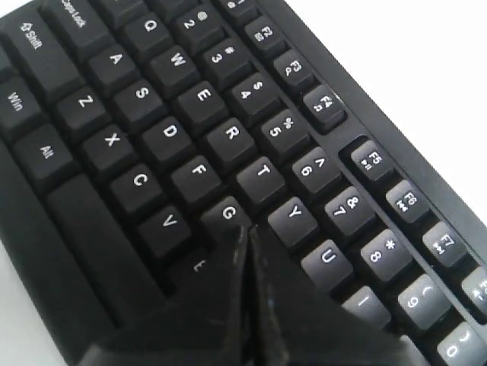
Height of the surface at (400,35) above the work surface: 0cm.
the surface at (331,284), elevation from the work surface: 2cm.
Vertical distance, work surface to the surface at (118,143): 2cm.
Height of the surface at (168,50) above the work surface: 2cm.
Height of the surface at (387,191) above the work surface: 2cm.
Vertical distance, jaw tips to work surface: 3cm.
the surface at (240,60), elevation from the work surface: 2cm.
